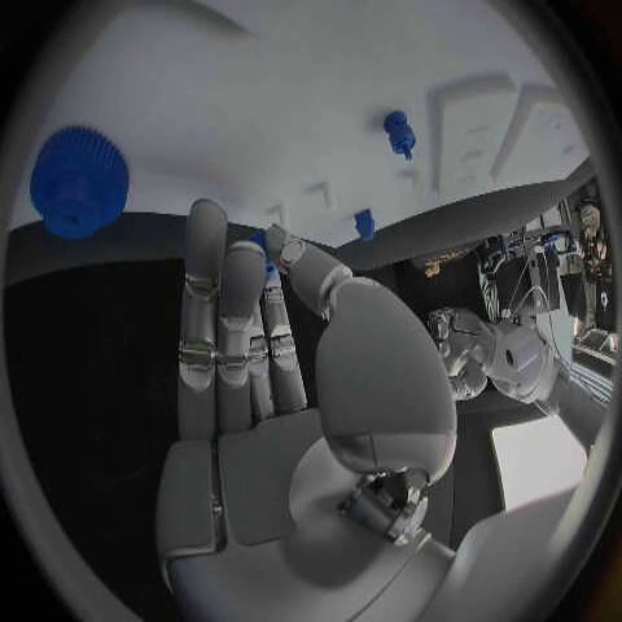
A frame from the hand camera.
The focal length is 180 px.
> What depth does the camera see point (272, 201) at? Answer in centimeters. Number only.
12.9
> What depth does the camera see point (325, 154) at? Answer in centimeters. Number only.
9.1
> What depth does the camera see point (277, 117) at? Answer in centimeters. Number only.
6.2
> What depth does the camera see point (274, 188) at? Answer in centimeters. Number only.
11.4
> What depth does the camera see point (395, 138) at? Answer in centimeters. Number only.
6.6
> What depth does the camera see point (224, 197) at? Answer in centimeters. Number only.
10.7
